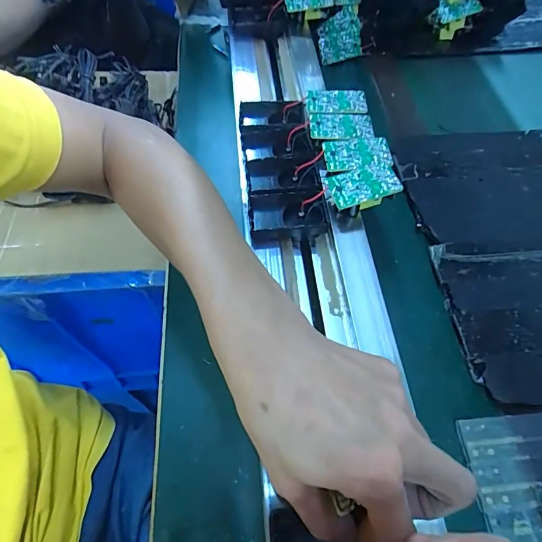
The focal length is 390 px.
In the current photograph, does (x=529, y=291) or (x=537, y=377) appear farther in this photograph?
(x=529, y=291)

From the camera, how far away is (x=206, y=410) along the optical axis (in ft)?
1.104

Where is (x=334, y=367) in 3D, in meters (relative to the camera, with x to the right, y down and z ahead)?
(0.035, 0.053, 0.209)

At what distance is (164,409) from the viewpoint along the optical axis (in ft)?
1.105

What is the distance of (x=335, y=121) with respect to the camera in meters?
0.397

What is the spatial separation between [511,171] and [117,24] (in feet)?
2.975

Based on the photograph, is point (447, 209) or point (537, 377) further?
point (447, 209)

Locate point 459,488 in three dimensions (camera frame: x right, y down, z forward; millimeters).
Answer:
(97, 112, 193)

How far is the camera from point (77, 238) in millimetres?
458

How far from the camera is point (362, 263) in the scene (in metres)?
0.334

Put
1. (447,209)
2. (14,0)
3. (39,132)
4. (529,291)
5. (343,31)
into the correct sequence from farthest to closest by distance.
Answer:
1. (14,0)
2. (343,31)
3. (447,209)
4. (529,291)
5. (39,132)

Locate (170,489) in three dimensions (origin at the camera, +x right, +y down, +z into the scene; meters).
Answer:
(-0.078, 0.171, 0.305)

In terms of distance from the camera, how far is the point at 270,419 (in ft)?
0.633

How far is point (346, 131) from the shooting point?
386 mm

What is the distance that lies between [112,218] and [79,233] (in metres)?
0.040

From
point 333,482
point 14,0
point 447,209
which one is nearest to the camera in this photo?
point 333,482

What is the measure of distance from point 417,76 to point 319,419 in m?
0.636

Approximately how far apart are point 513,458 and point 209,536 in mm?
246

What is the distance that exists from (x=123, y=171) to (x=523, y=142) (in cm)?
48.8

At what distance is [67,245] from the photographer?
0.453 meters

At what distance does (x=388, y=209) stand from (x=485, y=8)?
0.439 meters

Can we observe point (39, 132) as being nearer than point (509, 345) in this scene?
Yes

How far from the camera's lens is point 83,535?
1.188 feet
